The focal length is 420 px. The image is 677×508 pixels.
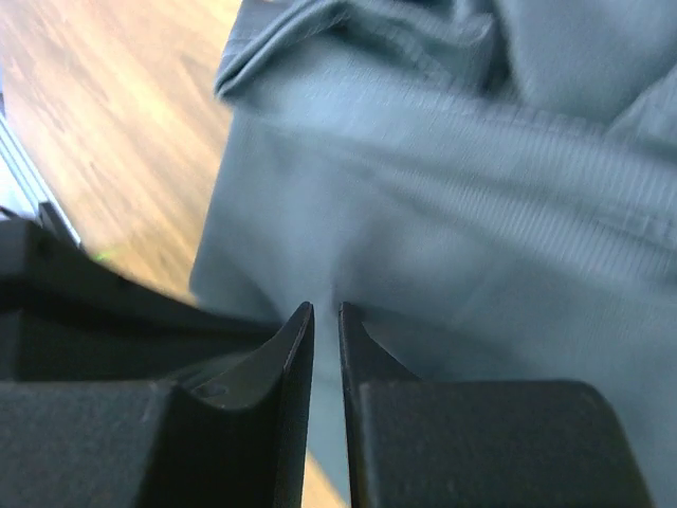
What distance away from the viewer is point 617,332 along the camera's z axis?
126mm

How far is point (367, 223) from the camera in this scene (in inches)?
6.45

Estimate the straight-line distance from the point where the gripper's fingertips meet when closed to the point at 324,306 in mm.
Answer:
29

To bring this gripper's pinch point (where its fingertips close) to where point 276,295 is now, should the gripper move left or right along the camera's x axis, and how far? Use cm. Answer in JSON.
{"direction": "left", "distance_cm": 2.5}

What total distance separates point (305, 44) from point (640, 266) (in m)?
0.133

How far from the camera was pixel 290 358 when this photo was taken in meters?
0.094

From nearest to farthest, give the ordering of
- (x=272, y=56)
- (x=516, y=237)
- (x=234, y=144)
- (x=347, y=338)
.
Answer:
(x=347, y=338) < (x=516, y=237) < (x=272, y=56) < (x=234, y=144)

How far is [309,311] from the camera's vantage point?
13.7 cm

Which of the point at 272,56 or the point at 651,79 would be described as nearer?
the point at 651,79

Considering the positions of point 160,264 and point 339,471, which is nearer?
point 339,471

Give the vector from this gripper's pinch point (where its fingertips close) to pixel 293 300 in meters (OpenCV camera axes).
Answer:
(-0.016, 0.000, 0.040)

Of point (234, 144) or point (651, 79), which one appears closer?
point (651, 79)

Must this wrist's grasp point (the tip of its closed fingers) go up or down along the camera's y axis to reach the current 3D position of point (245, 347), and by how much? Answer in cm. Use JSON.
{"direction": "down", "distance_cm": 2.1}

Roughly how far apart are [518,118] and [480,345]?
0.080 m

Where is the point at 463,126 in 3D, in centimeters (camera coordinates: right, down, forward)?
(3.9, -4.2, 13.3)

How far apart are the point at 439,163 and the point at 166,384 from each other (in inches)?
4.79

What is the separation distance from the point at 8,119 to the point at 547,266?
1.946 feet

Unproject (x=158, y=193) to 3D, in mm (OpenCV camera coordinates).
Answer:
(-121, -41, 272)

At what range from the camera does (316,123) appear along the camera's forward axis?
0.524 ft

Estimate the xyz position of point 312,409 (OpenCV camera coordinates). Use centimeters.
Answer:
(-1.4, 7.4, 20.1)

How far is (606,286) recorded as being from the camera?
122 mm

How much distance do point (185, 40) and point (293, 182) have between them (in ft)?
0.352

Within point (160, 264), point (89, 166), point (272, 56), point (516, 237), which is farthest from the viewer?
point (89, 166)

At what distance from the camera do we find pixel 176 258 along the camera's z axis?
278 millimetres

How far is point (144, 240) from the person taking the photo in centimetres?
30.5

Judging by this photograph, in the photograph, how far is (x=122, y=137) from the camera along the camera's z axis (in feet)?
0.946

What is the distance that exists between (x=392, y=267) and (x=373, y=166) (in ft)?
0.129
